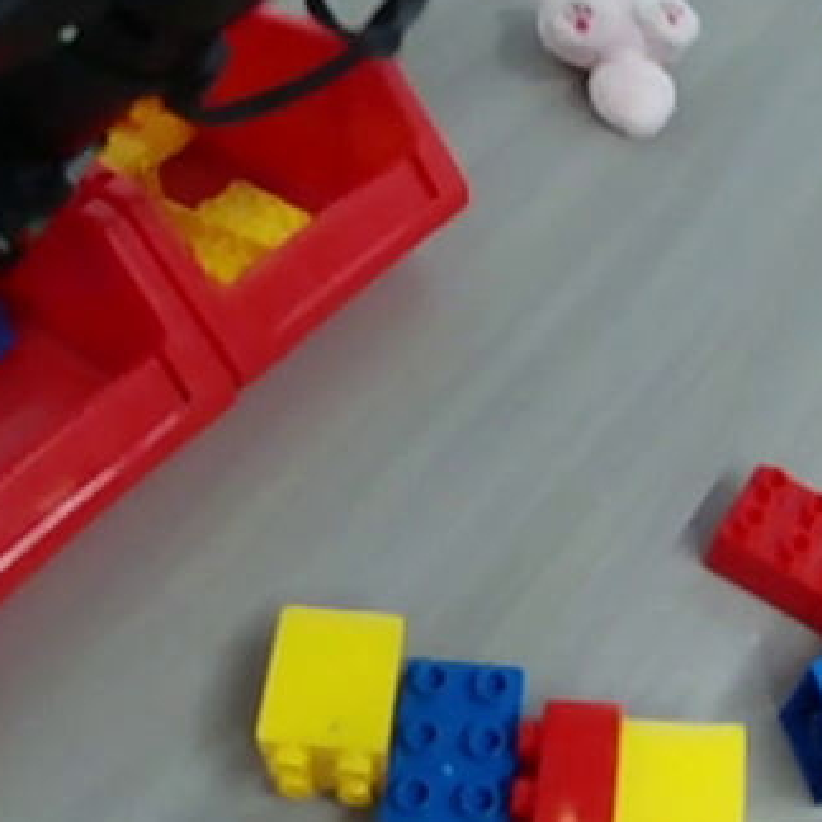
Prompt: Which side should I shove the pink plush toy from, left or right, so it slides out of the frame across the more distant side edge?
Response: Right

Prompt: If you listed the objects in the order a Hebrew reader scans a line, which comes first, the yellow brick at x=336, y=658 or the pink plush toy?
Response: The pink plush toy

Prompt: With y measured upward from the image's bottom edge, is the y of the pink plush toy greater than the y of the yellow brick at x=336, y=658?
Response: Yes

